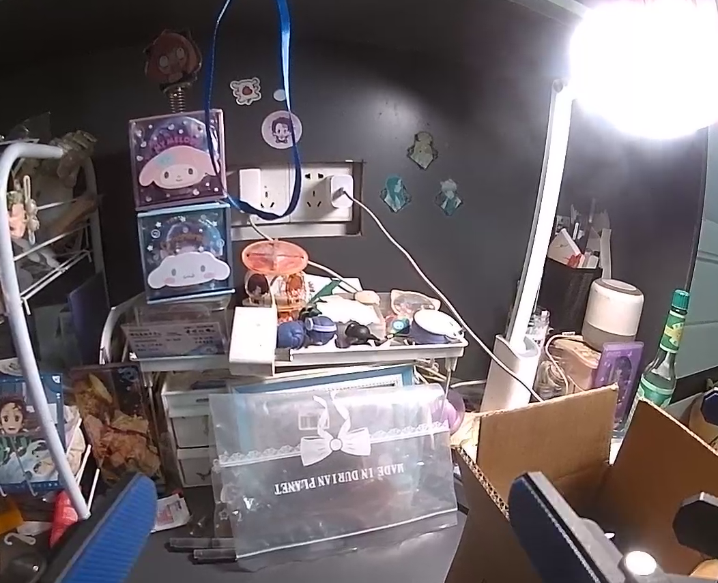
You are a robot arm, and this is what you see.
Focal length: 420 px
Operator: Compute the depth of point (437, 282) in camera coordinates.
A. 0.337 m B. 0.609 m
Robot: B.
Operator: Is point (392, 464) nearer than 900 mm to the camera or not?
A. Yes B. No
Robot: A.
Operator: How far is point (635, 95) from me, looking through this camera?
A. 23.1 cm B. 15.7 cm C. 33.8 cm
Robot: C.
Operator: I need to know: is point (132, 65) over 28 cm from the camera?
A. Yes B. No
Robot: A.
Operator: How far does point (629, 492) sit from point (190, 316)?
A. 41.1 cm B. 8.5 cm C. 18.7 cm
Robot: A.
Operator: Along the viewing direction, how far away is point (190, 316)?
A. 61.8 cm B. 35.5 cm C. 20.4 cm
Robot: B.
